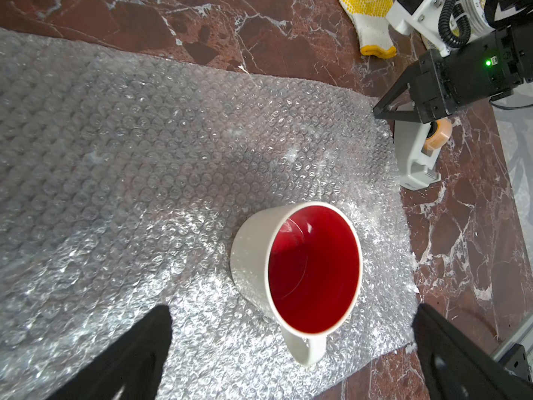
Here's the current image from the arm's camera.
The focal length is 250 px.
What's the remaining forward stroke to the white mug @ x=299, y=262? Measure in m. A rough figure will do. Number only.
0.12
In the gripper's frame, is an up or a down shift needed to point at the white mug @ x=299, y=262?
down
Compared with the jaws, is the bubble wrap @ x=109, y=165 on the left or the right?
left
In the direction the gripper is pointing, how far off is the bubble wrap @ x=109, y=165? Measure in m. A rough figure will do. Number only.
0.11
